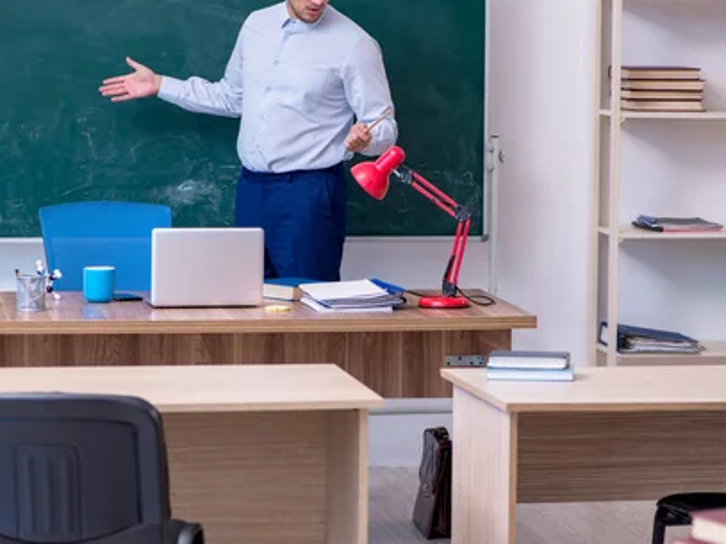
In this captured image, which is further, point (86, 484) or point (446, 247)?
point (446, 247)

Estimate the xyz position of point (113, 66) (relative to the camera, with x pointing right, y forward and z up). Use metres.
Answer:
(-0.93, 9.34, 0.77)

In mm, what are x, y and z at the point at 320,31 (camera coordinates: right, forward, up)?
(-152, 8863, 855)

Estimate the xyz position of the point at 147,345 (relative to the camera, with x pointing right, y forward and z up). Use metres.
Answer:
(-0.62, 7.16, -0.21)

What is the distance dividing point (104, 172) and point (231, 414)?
3342mm

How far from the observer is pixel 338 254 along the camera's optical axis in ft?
30.0

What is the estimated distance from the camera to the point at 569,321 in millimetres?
10206

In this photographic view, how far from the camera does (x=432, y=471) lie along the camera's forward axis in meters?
7.86

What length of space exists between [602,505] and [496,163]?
1.54 m

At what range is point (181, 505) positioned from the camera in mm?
6166

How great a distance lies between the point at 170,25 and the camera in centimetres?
935

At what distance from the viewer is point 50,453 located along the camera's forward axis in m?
4.46

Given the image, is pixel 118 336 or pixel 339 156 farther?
pixel 339 156

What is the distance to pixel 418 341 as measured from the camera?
7348 millimetres

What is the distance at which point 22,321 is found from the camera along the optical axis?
698 centimetres

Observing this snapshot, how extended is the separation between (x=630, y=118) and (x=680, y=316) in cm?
92

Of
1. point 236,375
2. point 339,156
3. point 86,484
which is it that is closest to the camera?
point 86,484

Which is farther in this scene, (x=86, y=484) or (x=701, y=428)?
(x=701, y=428)

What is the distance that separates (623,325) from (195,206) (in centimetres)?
178

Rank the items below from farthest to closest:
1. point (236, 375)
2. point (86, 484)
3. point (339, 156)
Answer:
1. point (339, 156)
2. point (236, 375)
3. point (86, 484)

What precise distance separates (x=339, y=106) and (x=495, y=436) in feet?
11.8

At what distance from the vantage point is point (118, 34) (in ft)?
30.6

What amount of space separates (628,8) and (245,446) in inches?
168
